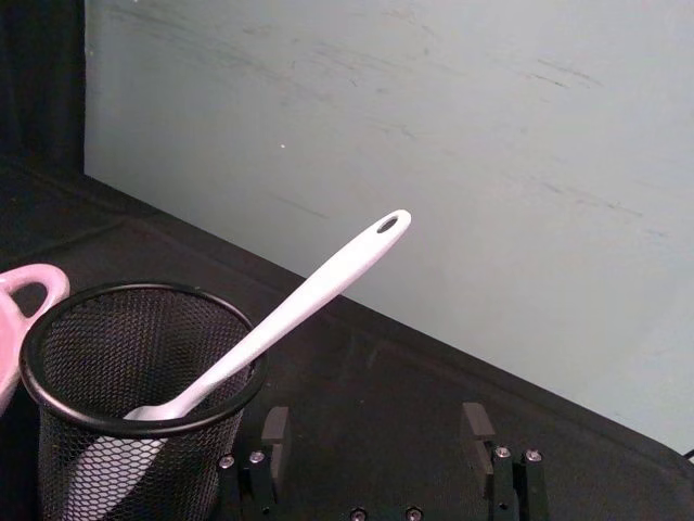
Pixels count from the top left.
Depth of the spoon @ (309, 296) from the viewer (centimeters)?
19 cm.
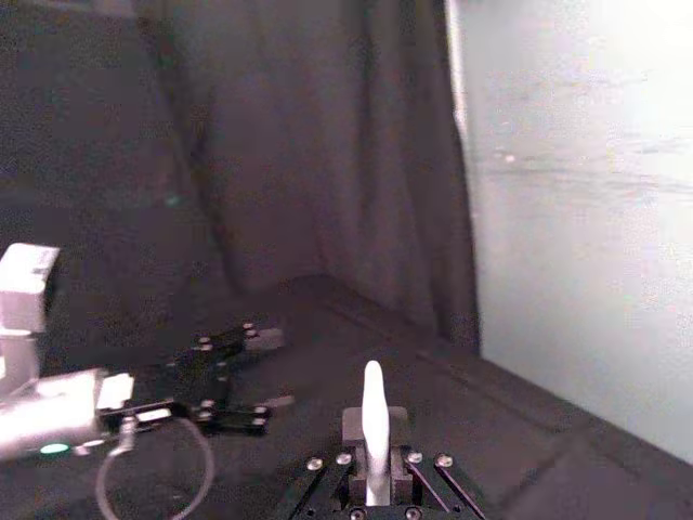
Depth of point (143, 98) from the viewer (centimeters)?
67 cm.
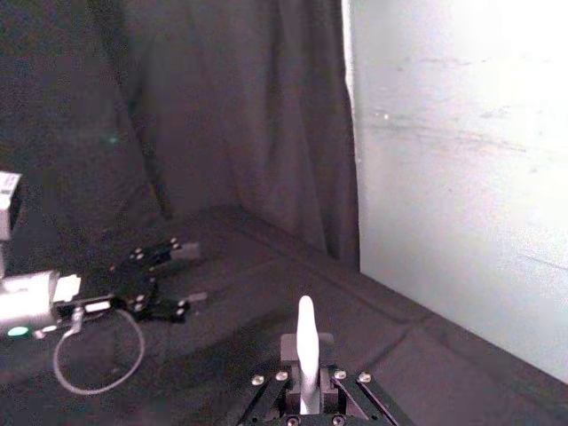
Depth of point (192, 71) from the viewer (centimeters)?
76 cm.
